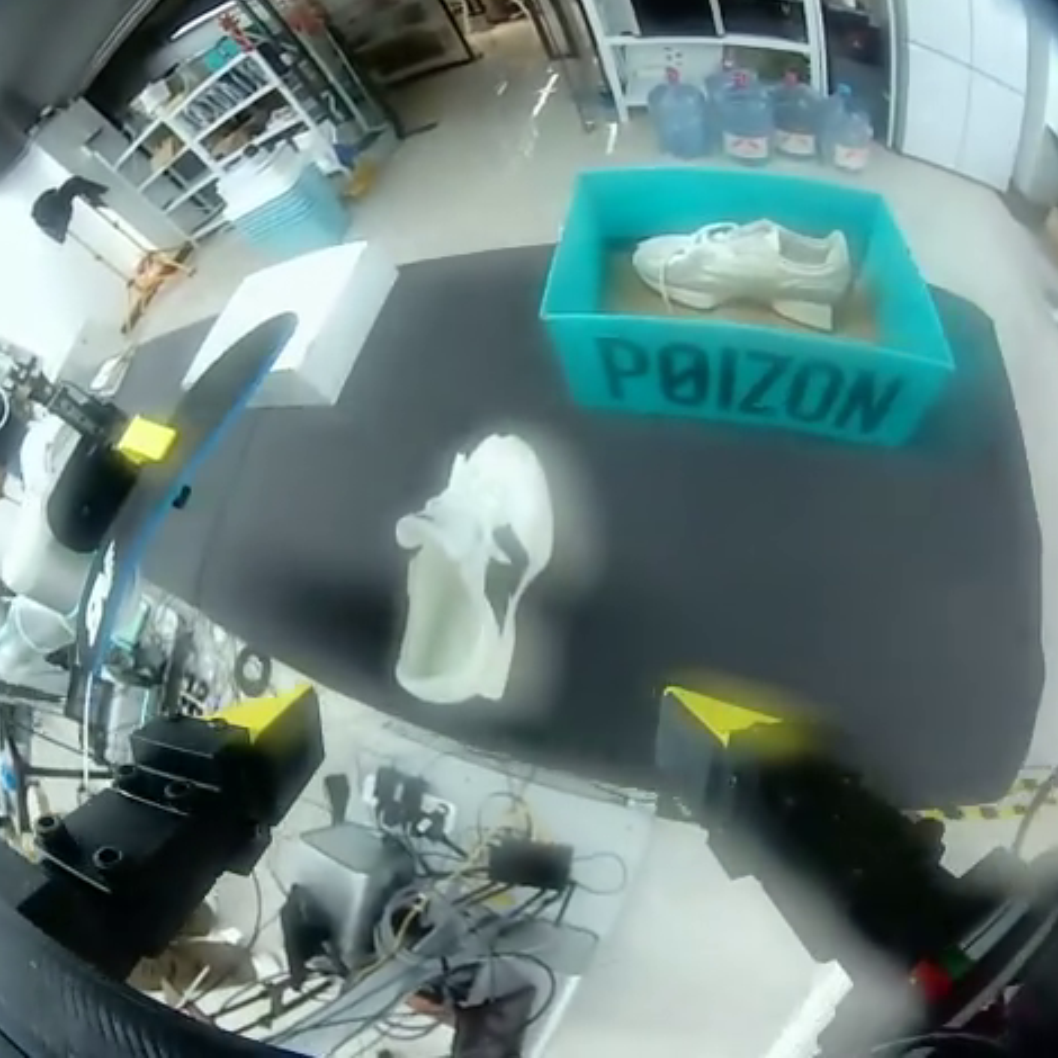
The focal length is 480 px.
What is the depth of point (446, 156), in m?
2.40
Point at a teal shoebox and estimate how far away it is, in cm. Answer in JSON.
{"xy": [863, 388], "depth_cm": 33.4}
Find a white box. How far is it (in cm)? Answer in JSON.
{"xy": [334, 291], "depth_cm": 65.7}
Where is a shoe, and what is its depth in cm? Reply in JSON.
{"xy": [478, 539], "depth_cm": 42.7}
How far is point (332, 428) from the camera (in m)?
0.69
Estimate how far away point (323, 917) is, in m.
0.83
